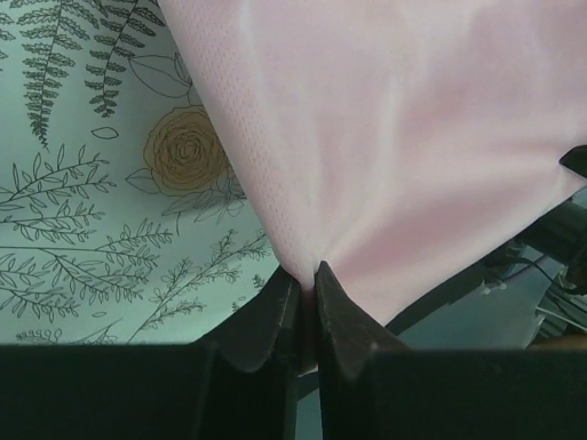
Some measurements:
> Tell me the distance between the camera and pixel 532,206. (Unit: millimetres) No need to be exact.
Approx. 248mm
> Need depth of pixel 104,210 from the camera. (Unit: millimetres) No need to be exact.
Approx. 179mm
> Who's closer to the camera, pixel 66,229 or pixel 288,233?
Pixel 288,233
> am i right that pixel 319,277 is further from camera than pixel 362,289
Nope
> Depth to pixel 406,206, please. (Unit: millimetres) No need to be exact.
Approx. 201mm
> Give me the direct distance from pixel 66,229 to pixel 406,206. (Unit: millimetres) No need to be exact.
Approx. 141mm
